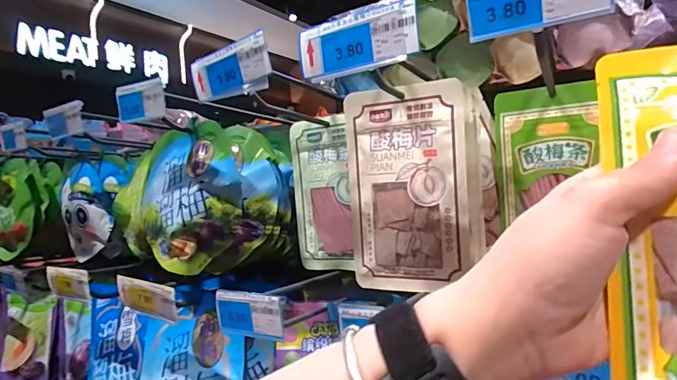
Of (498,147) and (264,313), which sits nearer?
(264,313)

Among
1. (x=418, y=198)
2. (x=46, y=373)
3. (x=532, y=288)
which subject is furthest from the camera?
(x=46, y=373)

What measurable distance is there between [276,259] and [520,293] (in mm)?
588

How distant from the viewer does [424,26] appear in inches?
20.78

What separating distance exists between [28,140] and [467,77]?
0.701 m

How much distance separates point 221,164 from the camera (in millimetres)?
484

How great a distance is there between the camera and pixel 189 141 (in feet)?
1.720

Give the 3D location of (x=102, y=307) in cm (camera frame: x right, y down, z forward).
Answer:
(-38.2, 19.1, 68.3)

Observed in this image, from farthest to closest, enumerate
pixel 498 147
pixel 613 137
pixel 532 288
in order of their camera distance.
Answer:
pixel 498 147, pixel 613 137, pixel 532 288

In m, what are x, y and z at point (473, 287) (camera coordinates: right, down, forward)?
(0.059, 0.043, 0.185)

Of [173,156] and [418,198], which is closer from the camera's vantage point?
[418,198]

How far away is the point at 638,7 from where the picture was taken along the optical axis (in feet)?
1.381

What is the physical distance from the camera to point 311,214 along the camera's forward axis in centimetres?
54.2

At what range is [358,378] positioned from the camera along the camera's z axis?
17.6 centimetres

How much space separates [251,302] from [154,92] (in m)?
0.245

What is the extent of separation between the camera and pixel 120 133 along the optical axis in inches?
65.66

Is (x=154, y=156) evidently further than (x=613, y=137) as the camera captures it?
Yes

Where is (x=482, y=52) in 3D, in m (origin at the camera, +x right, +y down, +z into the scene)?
(0.181, -0.174, 0.533)

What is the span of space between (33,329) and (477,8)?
96.4cm

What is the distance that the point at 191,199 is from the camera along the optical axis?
48.5 cm

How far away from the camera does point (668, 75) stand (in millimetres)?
211

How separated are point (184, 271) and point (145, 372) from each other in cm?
17.4

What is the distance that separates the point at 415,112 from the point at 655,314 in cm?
25.3
